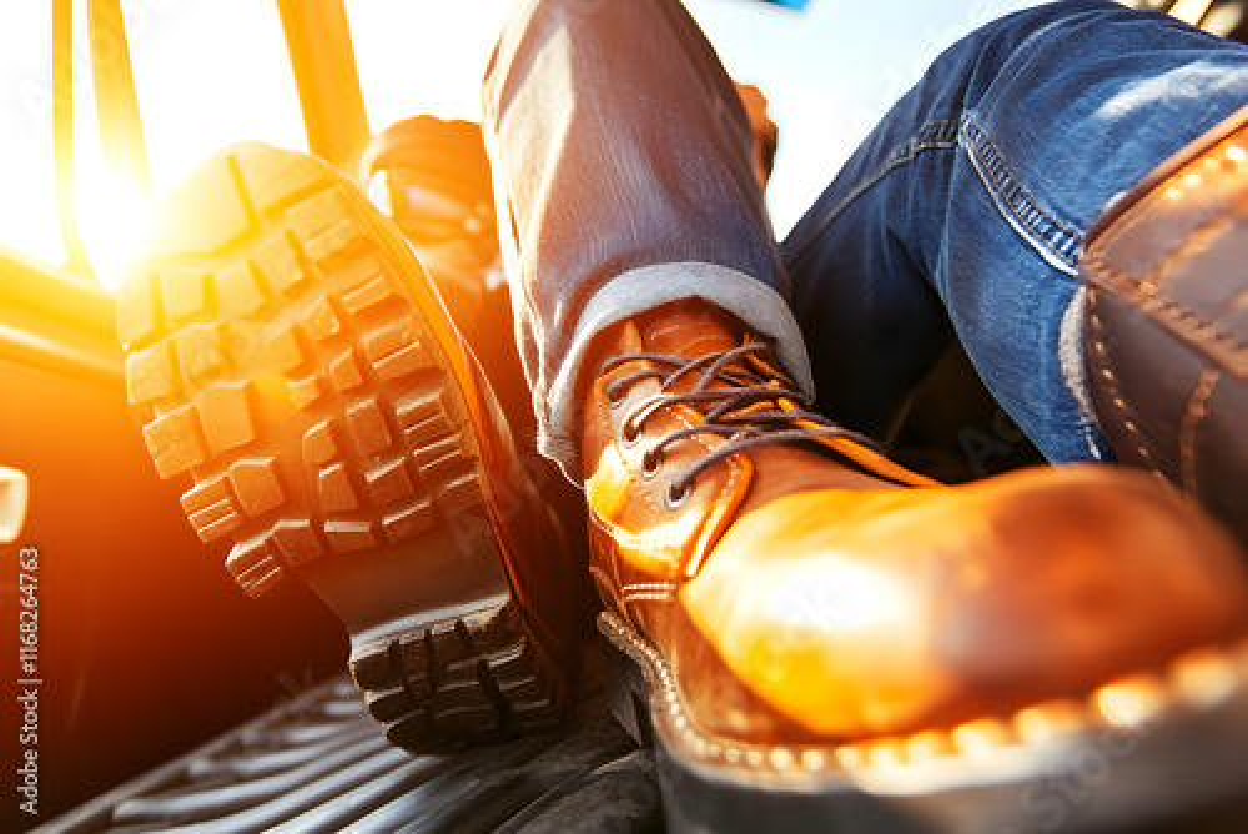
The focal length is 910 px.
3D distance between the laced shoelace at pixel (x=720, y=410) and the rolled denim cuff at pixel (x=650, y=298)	0.068 m
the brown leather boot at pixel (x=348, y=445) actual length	0.283 m
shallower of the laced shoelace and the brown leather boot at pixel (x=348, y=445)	the laced shoelace
